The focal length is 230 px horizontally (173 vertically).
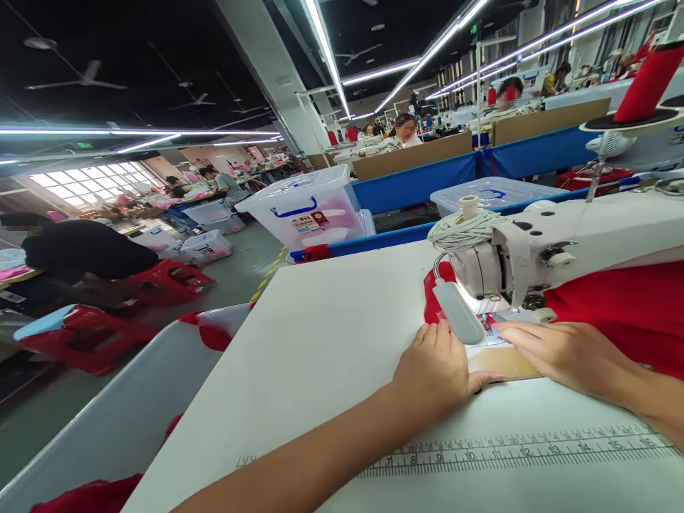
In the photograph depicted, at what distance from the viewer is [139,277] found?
8.341ft

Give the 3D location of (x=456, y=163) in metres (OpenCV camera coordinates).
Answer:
(0.774, -0.843, 1.408)

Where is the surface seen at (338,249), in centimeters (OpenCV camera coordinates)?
(-0.6, -3.1, 78.4)

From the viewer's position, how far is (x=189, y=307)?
2286 millimetres

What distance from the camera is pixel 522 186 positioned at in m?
0.939

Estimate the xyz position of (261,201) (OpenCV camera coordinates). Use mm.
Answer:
(-258, -248, 824)

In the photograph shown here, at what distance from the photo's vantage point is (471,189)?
109.9cm

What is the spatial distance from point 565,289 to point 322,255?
65.1 cm

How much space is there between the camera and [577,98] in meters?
1.455

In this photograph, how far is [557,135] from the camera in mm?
1235

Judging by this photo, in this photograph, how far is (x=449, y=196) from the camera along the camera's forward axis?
1124 mm

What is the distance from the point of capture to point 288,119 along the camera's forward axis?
4410mm

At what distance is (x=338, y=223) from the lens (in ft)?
2.951
